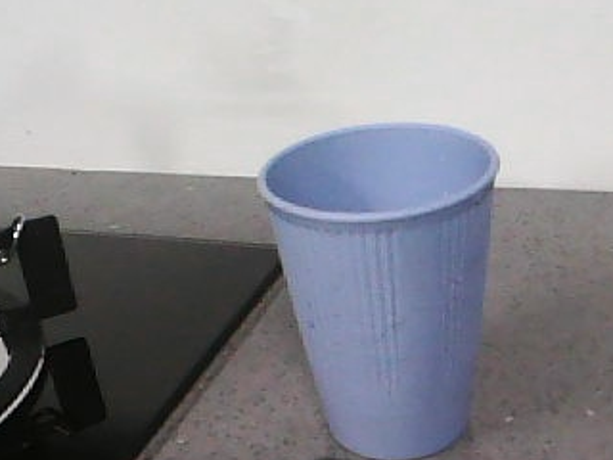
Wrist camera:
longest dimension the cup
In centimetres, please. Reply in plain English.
around 12.3 cm
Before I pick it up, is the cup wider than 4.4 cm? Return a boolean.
True
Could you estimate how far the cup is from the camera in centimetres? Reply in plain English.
Roughly 29.5 cm from the viewpoint.
